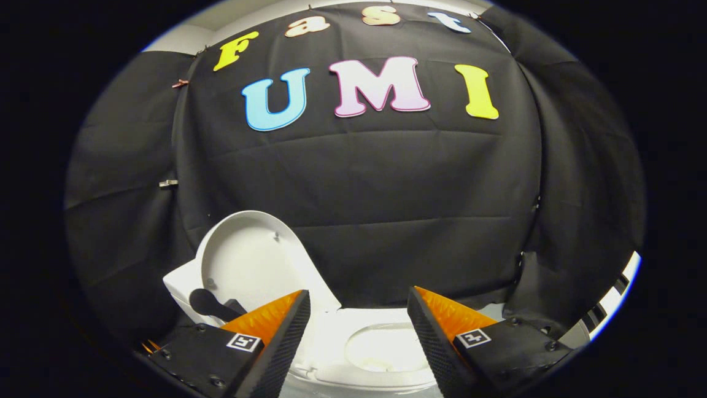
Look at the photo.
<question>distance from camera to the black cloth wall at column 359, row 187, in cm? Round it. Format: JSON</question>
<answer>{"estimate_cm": 75}</answer>
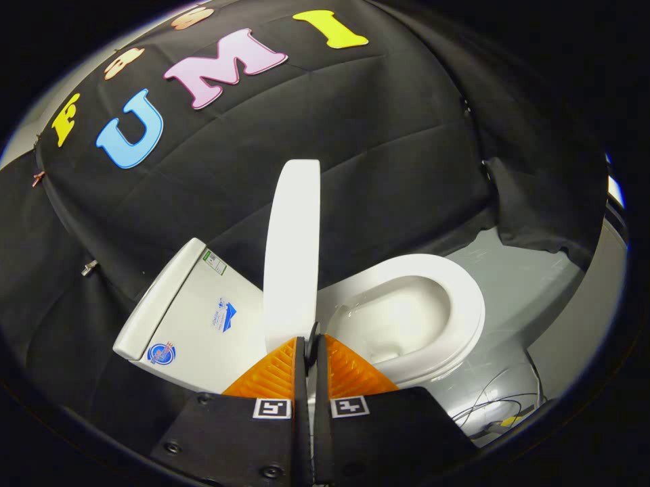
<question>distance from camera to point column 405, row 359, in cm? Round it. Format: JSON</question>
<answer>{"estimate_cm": 34}</answer>
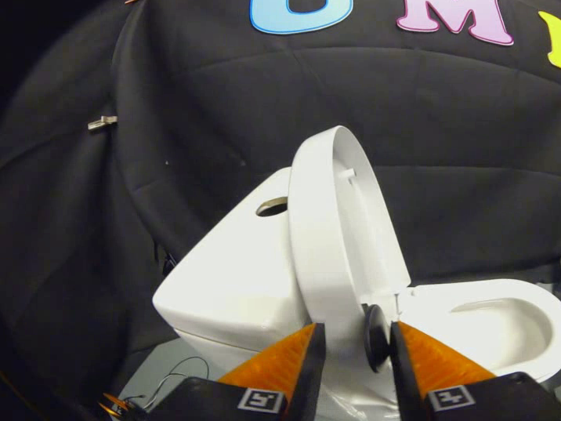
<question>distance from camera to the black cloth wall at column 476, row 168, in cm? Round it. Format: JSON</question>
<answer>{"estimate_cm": 59}</answer>
